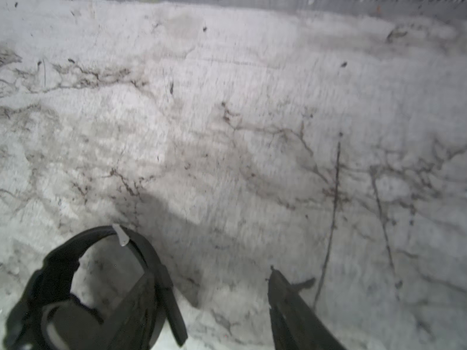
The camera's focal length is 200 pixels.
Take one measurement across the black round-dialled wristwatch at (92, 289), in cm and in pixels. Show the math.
True size ≈ 7.6 cm
Edge pixels: (25, 289), (172, 289)
Size in the image = 172 - 25 = 147 px
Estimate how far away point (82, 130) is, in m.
0.15
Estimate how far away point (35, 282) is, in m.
0.10
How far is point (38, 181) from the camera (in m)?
0.15
